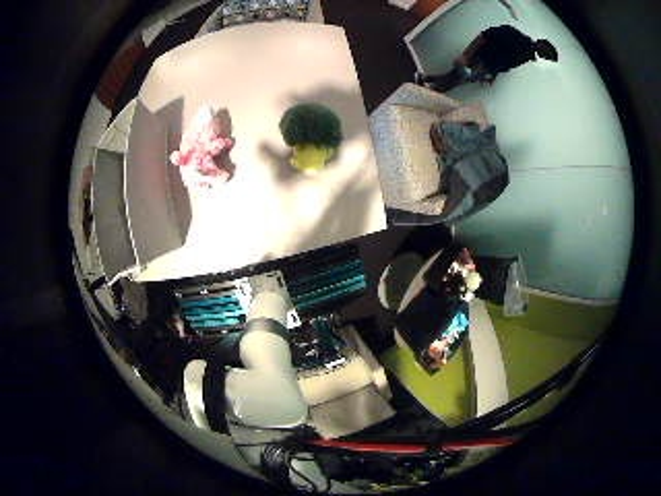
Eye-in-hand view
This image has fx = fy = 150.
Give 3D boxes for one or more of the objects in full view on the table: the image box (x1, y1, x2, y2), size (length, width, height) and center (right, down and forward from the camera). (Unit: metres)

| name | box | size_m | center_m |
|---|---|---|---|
| green broccoli plush toy | [279, 103, 343, 172] | [0.138, 0.119, 0.089] | [-0.047, -0.234, 0.276] |

